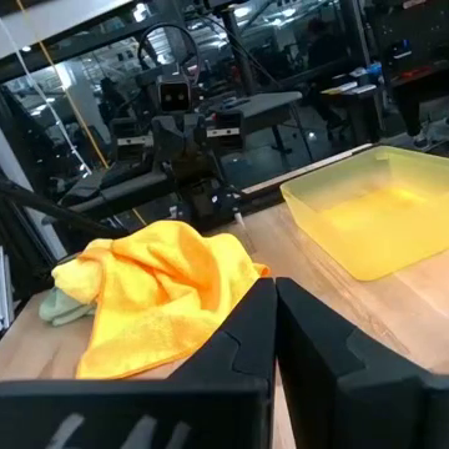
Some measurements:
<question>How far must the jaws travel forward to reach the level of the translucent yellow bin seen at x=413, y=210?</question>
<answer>12.4in</answer>
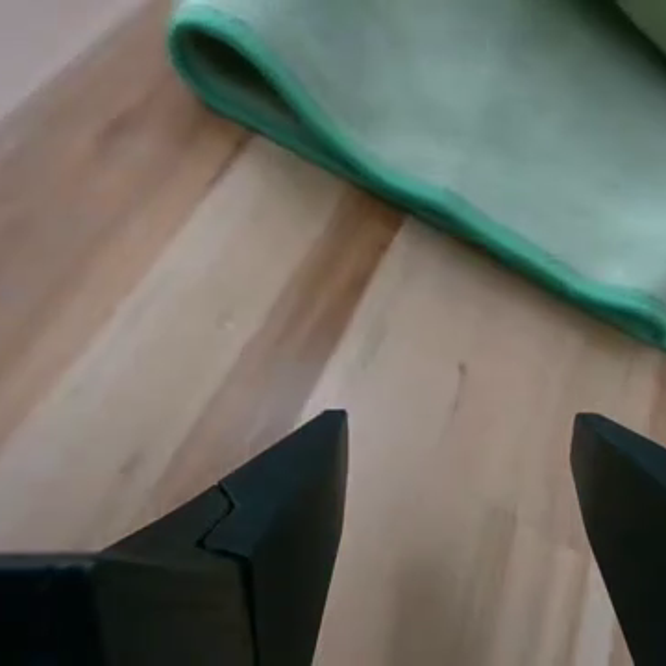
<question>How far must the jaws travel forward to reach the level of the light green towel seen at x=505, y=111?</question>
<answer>4.8in</answer>
